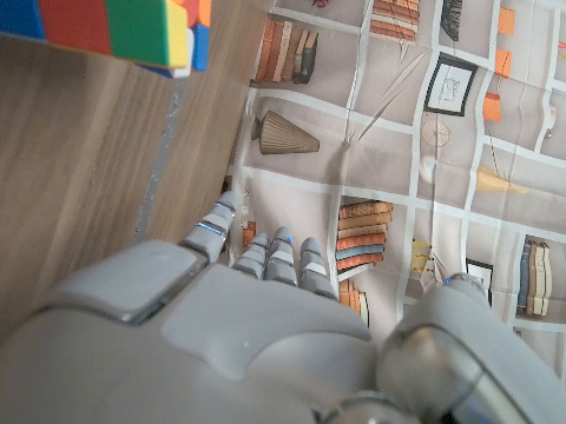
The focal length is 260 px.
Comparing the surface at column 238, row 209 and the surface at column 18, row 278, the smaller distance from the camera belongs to the surface at column 18, row 278.
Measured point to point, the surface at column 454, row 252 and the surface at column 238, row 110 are 19.6 inches apart.
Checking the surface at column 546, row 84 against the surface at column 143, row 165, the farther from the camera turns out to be the surface at column 546, row 84.
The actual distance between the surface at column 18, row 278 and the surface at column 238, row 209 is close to 14.6 inches.
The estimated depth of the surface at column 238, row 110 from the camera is 19.3 inches.
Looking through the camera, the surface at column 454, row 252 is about 19.9 inches away.
